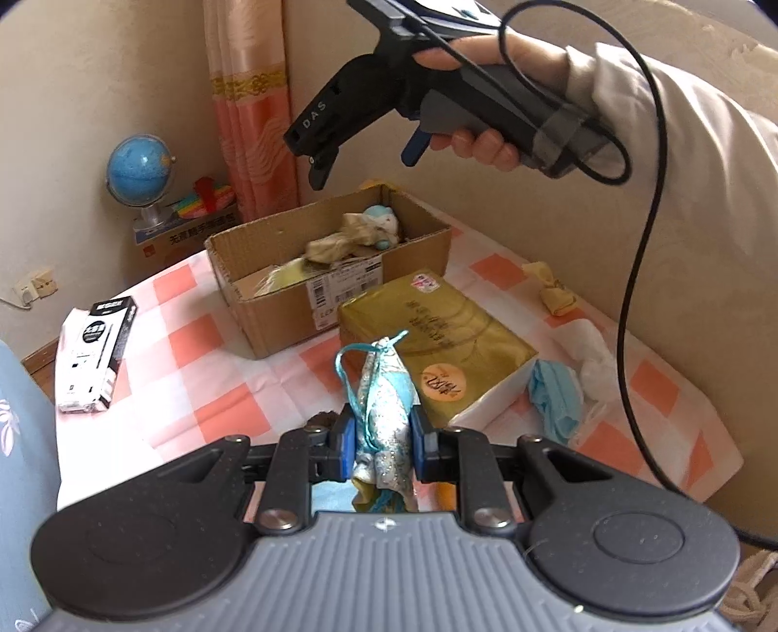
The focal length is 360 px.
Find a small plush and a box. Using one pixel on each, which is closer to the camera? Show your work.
Small plush: pixel (377, 227), depth ≈ 41.1 cm
Box: pixel (276, 321), depth ≈ 29.7 cm
Depths: 29.7 < 41.1
Answer: box
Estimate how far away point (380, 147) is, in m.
0.577
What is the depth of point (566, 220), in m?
0.370
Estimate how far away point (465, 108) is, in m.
0.183
